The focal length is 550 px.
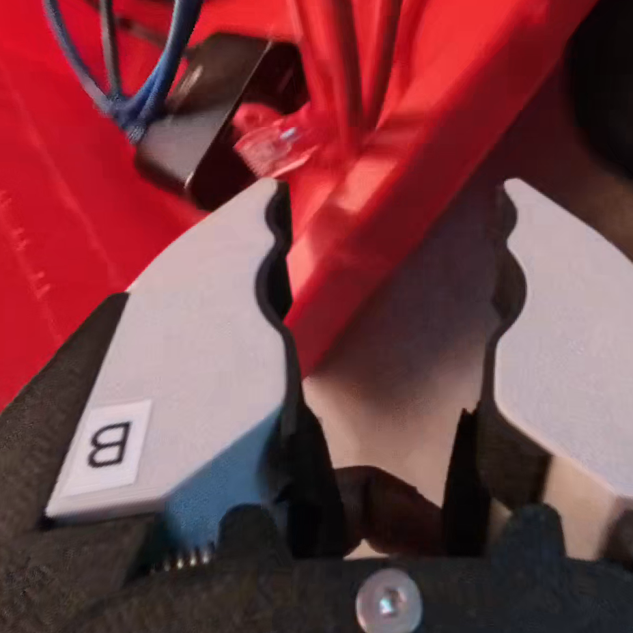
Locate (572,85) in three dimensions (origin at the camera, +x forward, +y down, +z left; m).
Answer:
(0.145, -0.068, -0.076)

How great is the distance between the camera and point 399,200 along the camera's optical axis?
0.13m

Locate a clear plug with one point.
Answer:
(272, 146)

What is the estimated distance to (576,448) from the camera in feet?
0.22

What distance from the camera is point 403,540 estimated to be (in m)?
0.16

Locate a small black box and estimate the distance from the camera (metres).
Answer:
[215,132], 0.205 metres

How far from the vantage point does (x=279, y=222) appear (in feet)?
0.38

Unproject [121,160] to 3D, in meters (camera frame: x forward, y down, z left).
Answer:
(0.274, -0.078, 0.092)

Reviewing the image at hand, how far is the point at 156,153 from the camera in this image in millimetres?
226

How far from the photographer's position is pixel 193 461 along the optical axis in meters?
0.07

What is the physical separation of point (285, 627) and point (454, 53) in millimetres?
115

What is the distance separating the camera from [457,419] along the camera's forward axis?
16.7 cm

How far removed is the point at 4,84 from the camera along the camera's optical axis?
276 millimetres
